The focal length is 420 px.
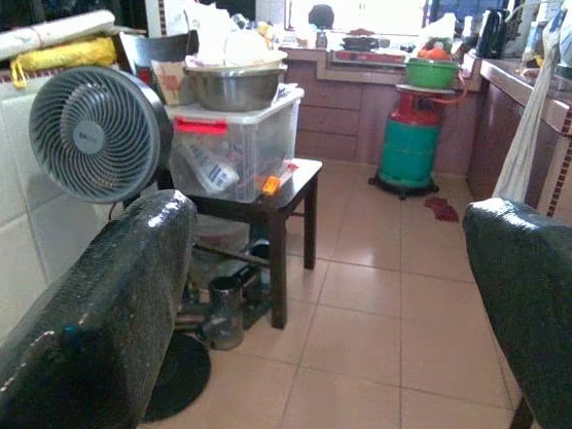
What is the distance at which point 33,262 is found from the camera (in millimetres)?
925

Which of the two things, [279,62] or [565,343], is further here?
[279,62]

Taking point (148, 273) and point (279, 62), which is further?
point (279, 62)

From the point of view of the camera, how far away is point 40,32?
0.88 meters

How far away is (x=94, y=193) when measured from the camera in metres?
0.79

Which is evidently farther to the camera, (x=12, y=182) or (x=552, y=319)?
(x=12, y=182)

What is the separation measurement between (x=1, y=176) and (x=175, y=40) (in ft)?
2.20

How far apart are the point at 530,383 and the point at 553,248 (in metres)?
0.03

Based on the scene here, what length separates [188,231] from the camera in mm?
98

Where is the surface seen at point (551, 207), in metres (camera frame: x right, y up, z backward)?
(0.749, 0.020, -1.161)

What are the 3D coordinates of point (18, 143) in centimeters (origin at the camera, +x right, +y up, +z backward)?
(-54.3, 14.4, -85.3)

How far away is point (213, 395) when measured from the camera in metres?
1.07

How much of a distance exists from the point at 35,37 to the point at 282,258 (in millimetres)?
780

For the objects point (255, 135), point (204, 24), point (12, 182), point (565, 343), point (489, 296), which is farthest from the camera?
point (204, 24)

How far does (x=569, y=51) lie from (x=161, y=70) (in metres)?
1.08

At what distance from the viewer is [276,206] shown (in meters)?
1.10

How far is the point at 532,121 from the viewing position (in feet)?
4.11

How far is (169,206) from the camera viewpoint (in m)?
0.09

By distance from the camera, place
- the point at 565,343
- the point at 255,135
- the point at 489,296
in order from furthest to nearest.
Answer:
the point at 255,135
the point at 489,296
the point at 565,343

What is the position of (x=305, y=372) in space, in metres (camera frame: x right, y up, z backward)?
(0.052, -0.427, -1.141)

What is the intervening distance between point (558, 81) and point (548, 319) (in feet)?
4.51

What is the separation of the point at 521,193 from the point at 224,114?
96.4cm

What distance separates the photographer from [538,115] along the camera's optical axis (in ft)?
4.06
